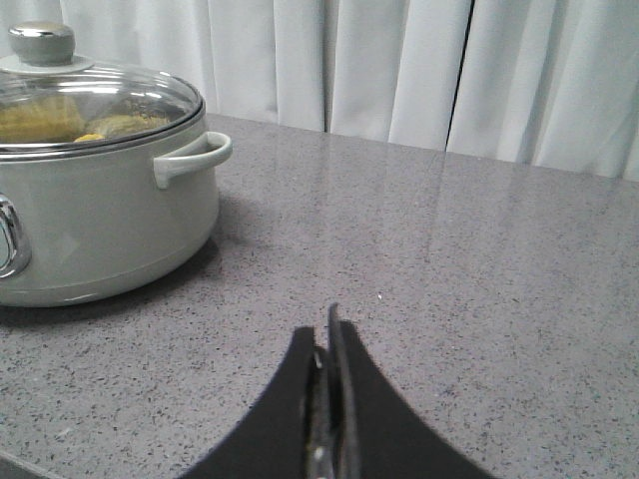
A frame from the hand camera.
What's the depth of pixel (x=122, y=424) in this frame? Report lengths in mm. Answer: Roughly 304 mm
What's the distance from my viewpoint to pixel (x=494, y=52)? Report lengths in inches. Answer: Roughly 26.8 in
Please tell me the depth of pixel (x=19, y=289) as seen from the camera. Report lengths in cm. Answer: Roughly 35.7 cm
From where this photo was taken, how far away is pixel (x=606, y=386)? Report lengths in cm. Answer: Roughly 35.1 cm
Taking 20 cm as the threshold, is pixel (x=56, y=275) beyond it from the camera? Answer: Yes
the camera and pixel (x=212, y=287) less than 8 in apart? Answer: No
